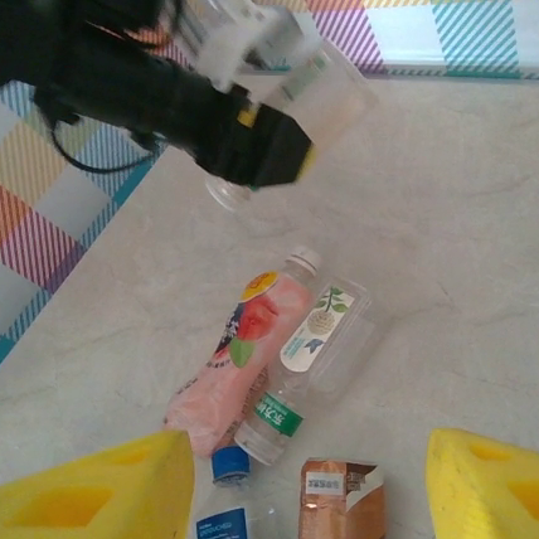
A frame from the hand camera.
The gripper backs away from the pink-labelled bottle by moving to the right.
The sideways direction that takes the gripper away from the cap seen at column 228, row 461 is right.
